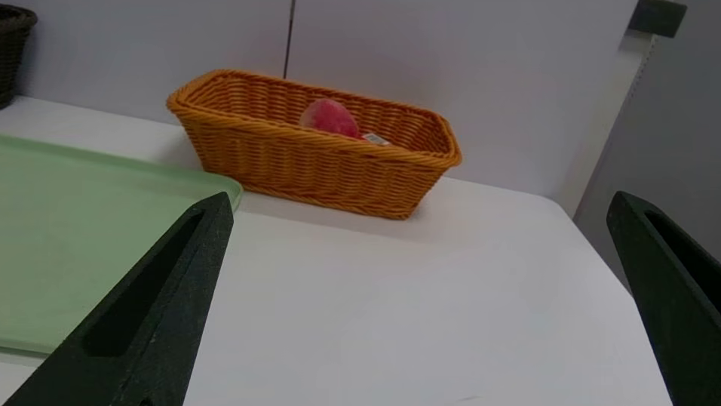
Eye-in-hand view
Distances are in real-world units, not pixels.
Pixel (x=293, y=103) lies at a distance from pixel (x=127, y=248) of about 30.1 cm.
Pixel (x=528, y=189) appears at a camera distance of 68.6 cm.
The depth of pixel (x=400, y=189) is 49.3 cm.
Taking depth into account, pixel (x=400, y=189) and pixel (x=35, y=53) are 49.5 cm apart.
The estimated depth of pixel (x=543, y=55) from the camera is 60.7 cm.
